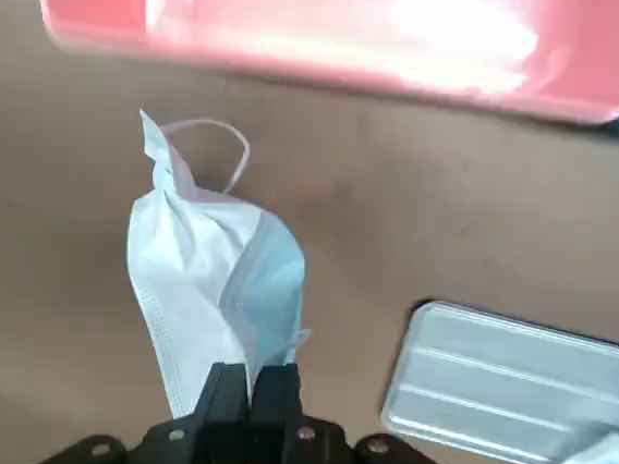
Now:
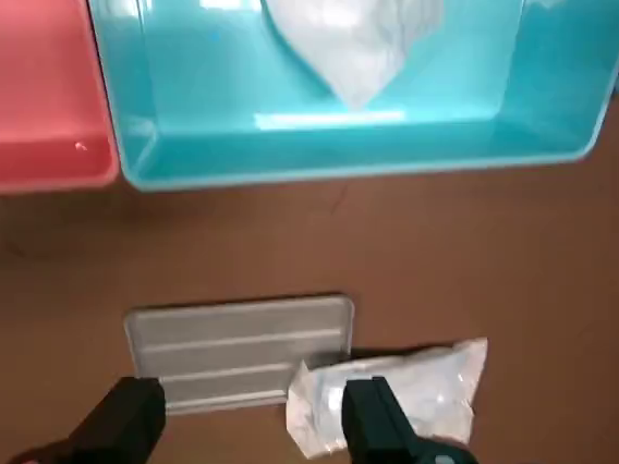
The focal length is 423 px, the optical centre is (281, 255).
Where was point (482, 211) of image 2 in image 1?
out of view
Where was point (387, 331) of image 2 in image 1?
out of view
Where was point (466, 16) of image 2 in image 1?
out of view
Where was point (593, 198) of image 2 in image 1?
out of view
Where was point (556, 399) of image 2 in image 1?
out of view
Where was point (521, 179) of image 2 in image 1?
out of view
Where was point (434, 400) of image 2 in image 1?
out of view
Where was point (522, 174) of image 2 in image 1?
out of view
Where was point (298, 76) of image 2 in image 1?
out of view
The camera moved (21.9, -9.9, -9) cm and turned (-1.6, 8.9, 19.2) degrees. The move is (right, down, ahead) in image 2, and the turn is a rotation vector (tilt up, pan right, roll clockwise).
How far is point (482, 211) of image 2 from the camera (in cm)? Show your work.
Same point in image 1: out of view, so can't triangulate
Estimated depth ~ 41.0 cm
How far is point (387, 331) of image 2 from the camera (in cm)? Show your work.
Same point in image 1: out of view, so can't triangulate
Estimated depth ~ 46.8 cm
